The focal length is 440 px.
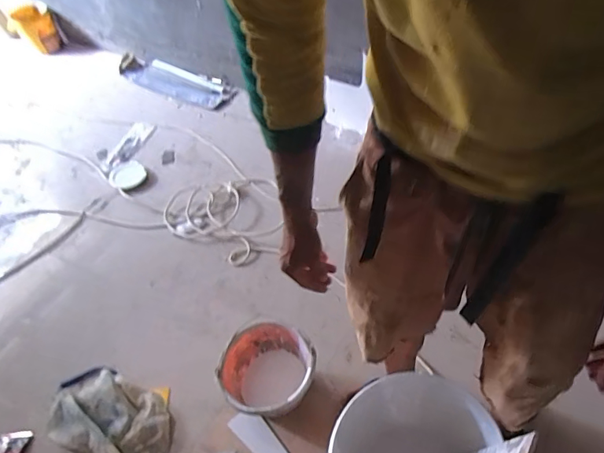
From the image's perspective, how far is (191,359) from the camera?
51.35 inches

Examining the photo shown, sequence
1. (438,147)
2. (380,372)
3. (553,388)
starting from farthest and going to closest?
(380,372)
(553,388)
(438,147)

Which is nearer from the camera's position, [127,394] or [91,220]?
[127,394]

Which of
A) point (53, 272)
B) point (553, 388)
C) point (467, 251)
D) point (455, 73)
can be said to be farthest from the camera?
point (53, 272)

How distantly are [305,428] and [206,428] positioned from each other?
0.872 ft

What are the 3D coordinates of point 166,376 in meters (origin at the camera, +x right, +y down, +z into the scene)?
(-0.374, 0.427, 1.277)

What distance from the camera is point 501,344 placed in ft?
1.901

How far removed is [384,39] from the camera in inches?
17.01

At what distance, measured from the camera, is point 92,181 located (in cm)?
190.6

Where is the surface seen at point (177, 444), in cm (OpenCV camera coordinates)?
(-31.8, 57.0, 115.6)

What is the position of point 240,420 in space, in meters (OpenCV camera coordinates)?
(-0.158, 0.520, 1.167)

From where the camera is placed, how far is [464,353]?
1.170 m

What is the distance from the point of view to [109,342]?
139.9 centimetres

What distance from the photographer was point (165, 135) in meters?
2.030

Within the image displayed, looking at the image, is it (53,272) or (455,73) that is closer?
(455,73)

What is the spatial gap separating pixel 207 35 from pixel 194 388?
1544 mm

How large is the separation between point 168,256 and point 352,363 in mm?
748

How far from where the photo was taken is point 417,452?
1027 mm

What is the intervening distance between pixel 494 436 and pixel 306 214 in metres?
0.519

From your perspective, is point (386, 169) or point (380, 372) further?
point (380, 372)

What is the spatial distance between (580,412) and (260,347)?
2.820 feet

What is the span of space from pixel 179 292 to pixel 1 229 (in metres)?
0.861

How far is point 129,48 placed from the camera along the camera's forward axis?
242.5 centimetres
